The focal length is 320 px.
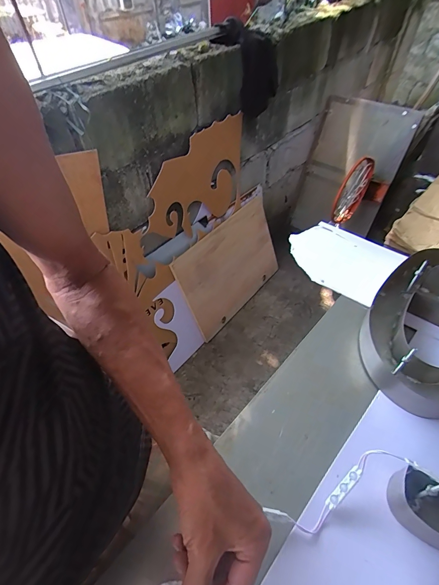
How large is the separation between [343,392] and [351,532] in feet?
0.575

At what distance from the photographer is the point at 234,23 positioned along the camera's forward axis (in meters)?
1.058

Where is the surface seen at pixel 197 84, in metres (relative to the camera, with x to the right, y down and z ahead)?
(-0.067, -0.646, 0.989)

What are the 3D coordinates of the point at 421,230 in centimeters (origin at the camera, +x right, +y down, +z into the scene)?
(44.2, -13.6, 69.5)

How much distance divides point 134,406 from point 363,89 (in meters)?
2.326

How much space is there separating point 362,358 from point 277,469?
0.739 feet

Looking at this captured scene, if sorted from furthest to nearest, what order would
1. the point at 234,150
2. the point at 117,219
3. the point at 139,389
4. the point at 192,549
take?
the point at 234,150, the point at 117,219, the point at 139,389, the point at 192,549

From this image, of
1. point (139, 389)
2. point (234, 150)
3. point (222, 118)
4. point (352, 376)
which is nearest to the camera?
point (139, 389)

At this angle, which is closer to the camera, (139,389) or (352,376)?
(139,389)

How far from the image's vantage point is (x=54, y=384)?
0.251 m

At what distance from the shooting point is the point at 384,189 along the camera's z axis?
4.995ft

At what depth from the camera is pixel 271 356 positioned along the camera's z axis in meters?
1.377

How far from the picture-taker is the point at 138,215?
3.404 feet

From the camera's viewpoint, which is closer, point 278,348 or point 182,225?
point 182,225

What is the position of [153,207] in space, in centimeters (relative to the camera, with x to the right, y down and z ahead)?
(-22.1, -28.6, 106.4)

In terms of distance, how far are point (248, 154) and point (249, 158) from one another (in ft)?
0.065

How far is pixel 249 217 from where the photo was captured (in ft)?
4.876

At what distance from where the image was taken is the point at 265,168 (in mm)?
1522

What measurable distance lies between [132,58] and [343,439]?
3.221 ft

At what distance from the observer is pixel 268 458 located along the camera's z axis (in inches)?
16.82

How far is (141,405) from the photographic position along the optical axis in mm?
307

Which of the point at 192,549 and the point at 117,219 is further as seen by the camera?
the point at 117,219

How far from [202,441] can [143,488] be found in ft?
0.599
